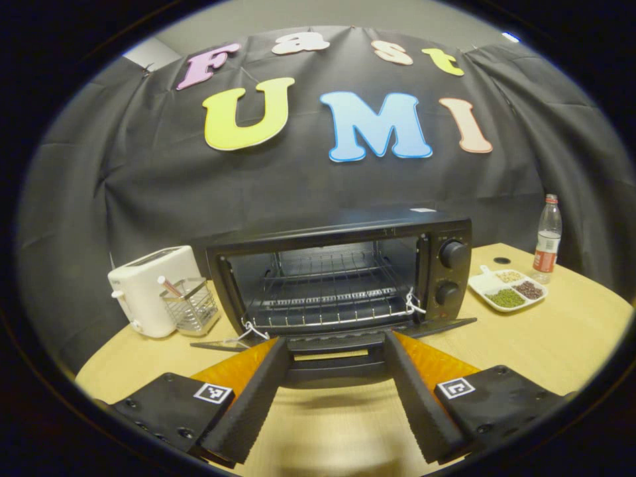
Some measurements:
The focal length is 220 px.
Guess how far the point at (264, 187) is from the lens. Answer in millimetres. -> 631mm
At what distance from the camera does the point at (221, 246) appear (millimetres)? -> 252mm
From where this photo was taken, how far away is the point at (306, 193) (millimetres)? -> 643mm
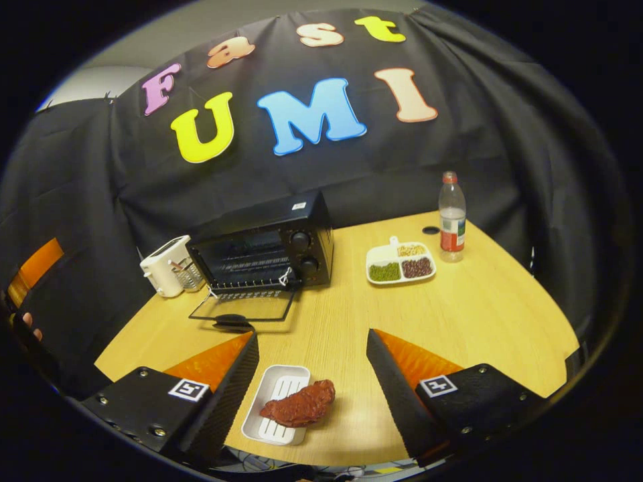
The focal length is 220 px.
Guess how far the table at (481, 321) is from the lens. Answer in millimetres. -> 257mm
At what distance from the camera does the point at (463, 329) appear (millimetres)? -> 260mm
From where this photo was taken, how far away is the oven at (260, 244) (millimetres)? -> 660mm
